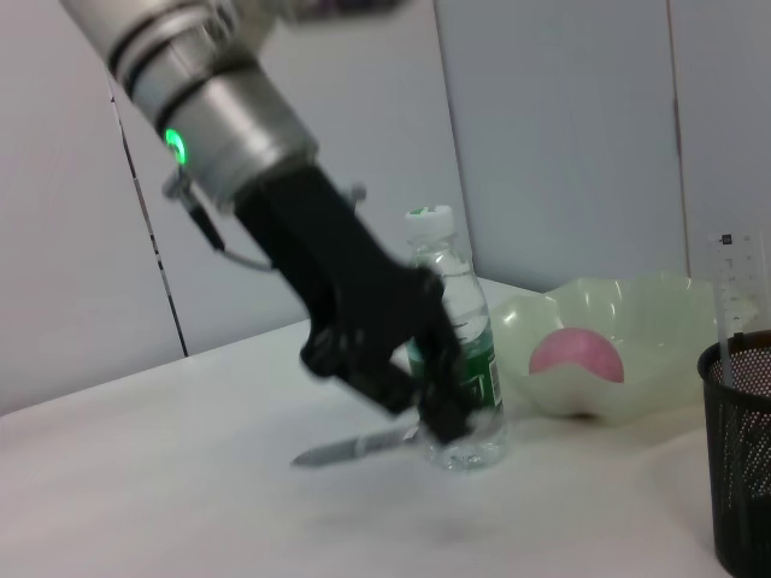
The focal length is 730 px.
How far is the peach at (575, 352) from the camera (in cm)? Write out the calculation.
Real size ≈ 5.9 cm
Edge pixels: (536, 349), (619, 357)
Size in pixels = √((619 - 536)² + (357 - 349)²) = 83 px
Distance from the camera = focal length × real size / size in pixels = 730 × 5.9 / 83 = 51.9 cm
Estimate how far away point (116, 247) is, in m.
0.830
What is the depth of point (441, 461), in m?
0.505
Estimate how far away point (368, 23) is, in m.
0.888
